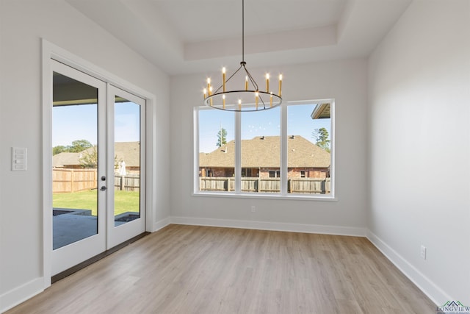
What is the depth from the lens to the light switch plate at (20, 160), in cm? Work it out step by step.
Edge pixels: (19, 147), (19, 171)
Physical size across the line of sight ≈ 20.9 cm
Apparent size = 171 - 147 = 24 px
Focal length ≈ 240 px
Distance = focal length · physical size / apparent size = 240 · 20.9 / 24 = 209.0 cm
